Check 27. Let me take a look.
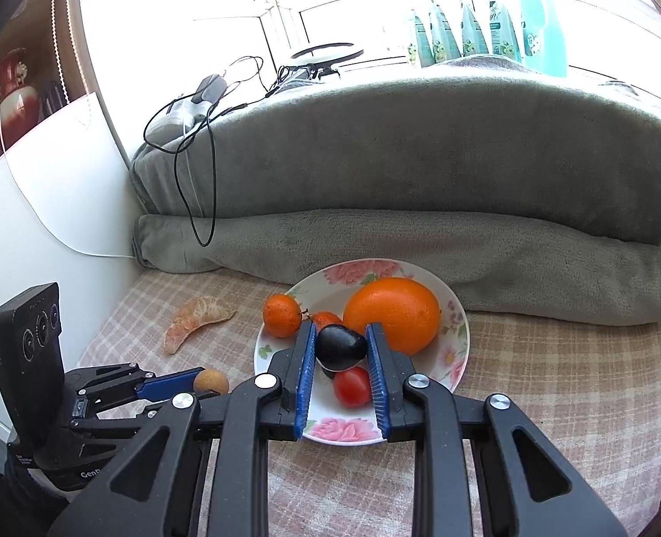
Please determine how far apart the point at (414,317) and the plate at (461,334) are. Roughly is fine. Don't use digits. Five centimetres
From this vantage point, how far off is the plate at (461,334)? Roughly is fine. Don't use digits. Nineteen centimetres
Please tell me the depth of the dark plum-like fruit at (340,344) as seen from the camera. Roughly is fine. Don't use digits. Eleven centimetres
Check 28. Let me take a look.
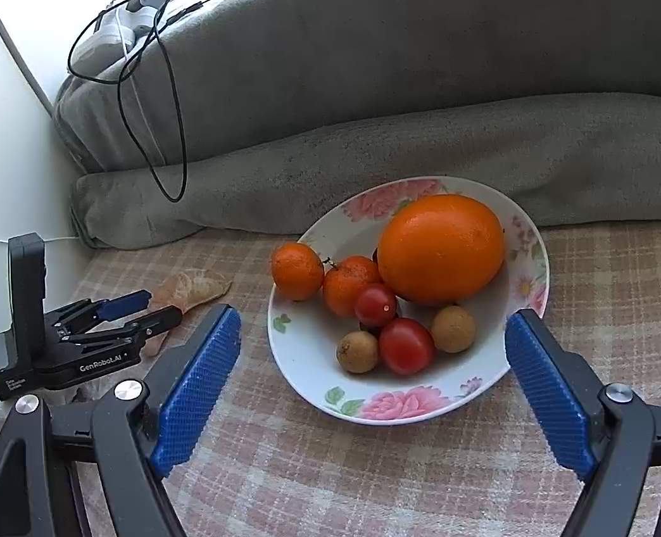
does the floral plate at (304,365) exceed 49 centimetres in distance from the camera No
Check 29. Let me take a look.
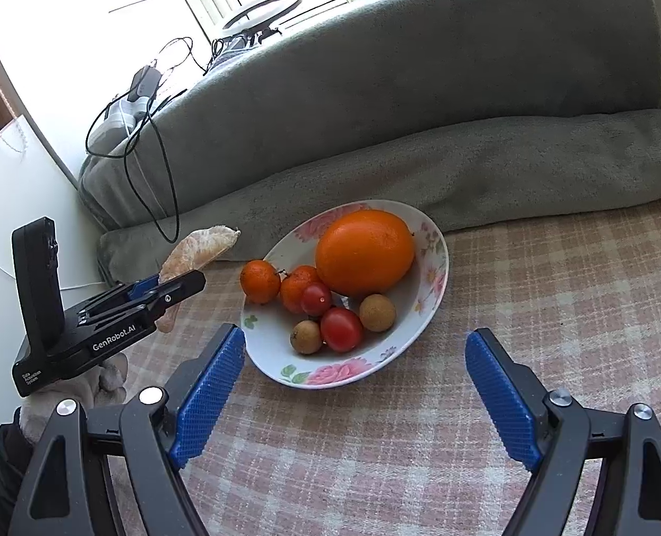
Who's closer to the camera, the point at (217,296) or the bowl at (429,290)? The bowl at (429,290)
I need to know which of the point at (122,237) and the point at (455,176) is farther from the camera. The point at (122,237)
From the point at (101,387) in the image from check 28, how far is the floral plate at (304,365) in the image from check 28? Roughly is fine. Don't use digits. Twenty-four centimetres
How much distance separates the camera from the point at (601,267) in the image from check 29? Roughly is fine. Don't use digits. Eighteen centimetres
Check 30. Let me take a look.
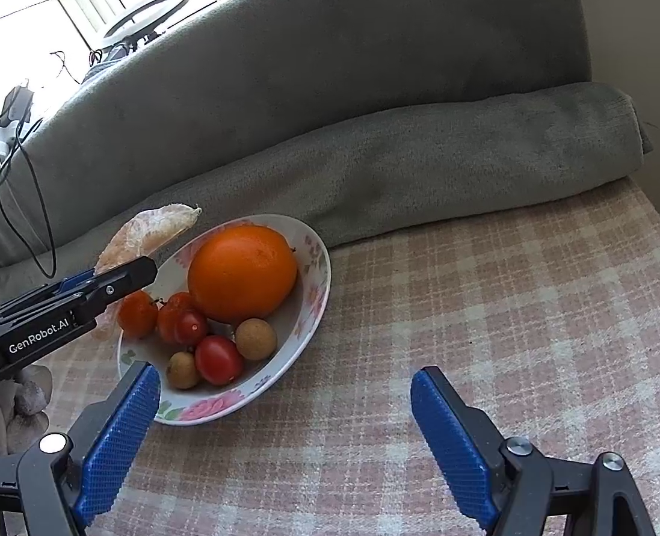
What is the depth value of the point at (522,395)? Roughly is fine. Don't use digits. Seventeen centimetres
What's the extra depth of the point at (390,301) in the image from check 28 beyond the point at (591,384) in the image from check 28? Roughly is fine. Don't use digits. Fourteen centimetres
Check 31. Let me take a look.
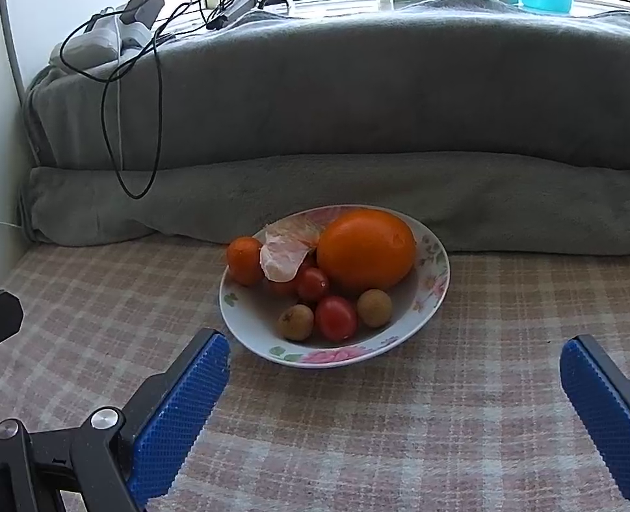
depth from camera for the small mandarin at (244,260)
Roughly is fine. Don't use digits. Thirty centimetres
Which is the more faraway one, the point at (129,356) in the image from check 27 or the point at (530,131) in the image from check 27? The point at (129,356) in the image from check 27
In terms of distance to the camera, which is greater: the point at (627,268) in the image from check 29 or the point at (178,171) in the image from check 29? The point at (178,171) in the image from check 29
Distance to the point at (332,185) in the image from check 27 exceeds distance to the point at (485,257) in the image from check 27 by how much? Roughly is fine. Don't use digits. Six centimetres
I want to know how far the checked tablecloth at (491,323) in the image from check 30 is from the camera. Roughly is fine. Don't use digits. Twenty centimetres
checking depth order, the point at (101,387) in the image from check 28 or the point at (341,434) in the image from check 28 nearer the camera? The point at (341,434) in the image from check 28
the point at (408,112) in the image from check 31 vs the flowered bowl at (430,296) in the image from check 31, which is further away The point at (408,112) in the image from check 31
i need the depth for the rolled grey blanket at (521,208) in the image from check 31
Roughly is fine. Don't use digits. Thirty-one centimetres
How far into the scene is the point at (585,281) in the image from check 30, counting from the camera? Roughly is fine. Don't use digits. Nineteen centimetres
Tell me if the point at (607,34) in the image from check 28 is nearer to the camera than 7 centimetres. No
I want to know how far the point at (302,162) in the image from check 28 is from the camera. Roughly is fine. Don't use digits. Thirty centimetres
